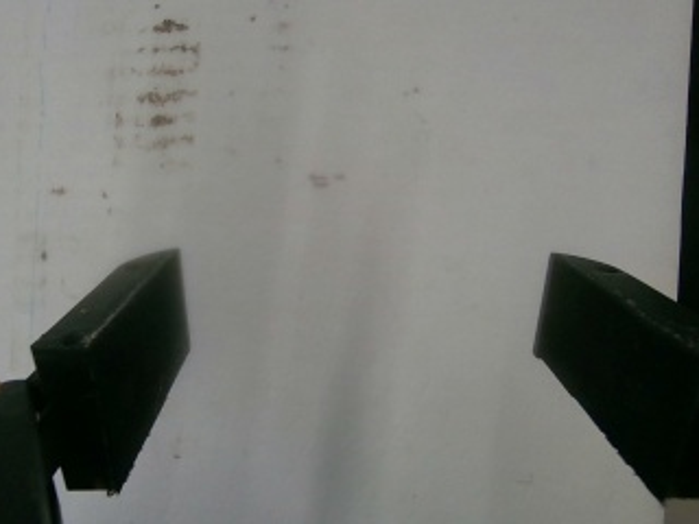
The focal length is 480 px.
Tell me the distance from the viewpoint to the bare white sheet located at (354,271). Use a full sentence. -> The bare white sheet located at (354,271) has a depth from the camera of 21.9 cm.
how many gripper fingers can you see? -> two fingers
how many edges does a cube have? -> twelve edges
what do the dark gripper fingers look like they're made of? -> they look like they're made of hard black plastic.
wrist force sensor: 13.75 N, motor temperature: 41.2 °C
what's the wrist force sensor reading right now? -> the wrist force sensor reads 13.75 N.
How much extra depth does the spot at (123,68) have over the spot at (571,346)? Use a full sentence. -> How much farther the spot at (123,68) is than the spot at (571,346) from the camera: 12.3 cm.
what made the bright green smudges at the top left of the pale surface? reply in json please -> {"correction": "the smudges at the top left are brown, not bright green", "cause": "can't tell from the photo"}
